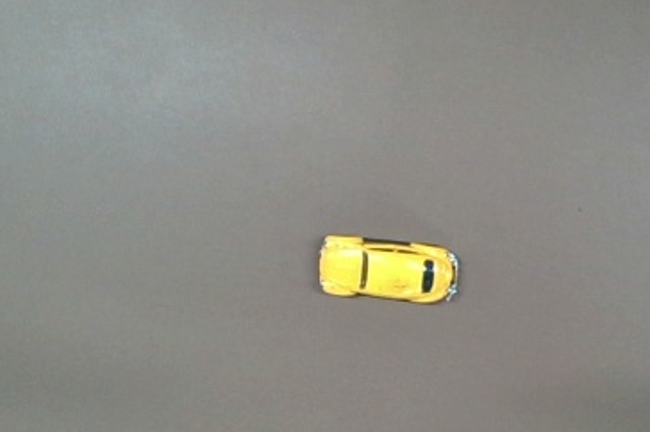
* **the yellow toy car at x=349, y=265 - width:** 4cm.
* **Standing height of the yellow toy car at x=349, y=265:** 4cm.
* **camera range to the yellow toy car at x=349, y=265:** 53cm.
